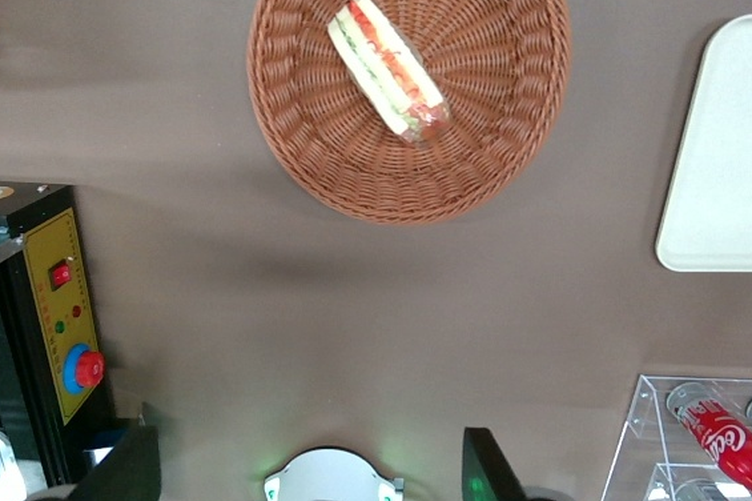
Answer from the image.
Estimate how far from the lens the round reddish-brown basket at <325, 143> is. Give it in millimeters.
543 millimetres
Guess how far the yellow panel at <59, 329> is from the lens. Give it in millimeters.
561 millimetres
Please compute the straight-line distance between the sandwich at <389, 65> and the beige tray at <730, 143>. Give it in millimeters.
385 millimetres
How wide is the sandwich at <389, 65>, so I know how far to open the claw (millimeters)?
53 millimetres
If you measured straight from the round reddish-brown basket at <325, 143> to the yellow panel at <59, 329> with a ruler, what would you get (millimeters)?
353 millimetres
